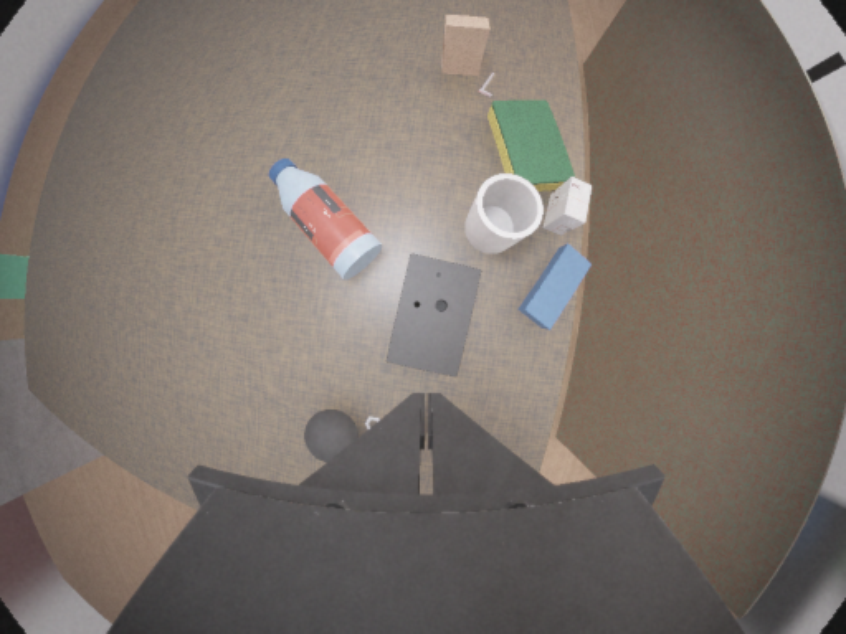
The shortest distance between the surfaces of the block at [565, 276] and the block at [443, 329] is 0.05 meters.
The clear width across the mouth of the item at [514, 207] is 0.05 meters.
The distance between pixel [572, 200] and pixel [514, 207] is 0.06 meters.
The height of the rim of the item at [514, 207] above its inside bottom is 0.07 meters.
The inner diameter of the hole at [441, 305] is 0.01 meters.
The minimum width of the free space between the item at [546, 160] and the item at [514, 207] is 0.02 meters.
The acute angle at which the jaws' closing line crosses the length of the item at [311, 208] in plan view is 48 deg.
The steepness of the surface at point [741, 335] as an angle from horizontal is 90 deg.
